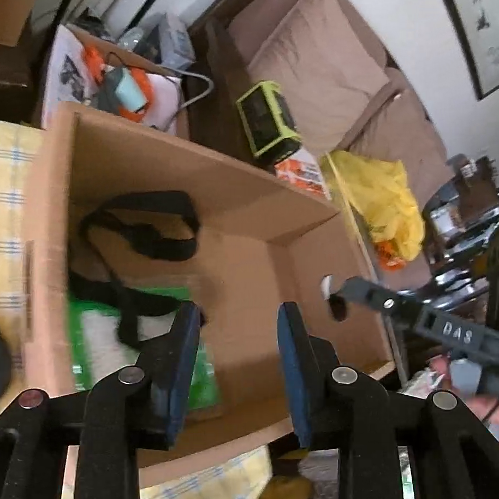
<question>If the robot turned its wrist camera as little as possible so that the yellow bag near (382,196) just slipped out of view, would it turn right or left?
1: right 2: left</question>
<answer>2</answer>
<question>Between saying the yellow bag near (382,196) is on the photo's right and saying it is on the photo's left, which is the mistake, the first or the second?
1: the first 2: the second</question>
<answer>2</answer>
